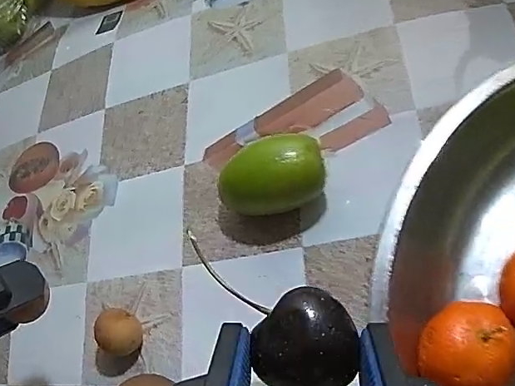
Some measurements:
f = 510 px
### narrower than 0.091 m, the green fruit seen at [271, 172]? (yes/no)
yes

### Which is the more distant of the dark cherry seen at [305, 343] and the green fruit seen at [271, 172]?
green fruit

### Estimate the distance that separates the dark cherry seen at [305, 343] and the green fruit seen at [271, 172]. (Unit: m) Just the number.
0.127

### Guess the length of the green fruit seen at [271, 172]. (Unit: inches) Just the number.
2.1

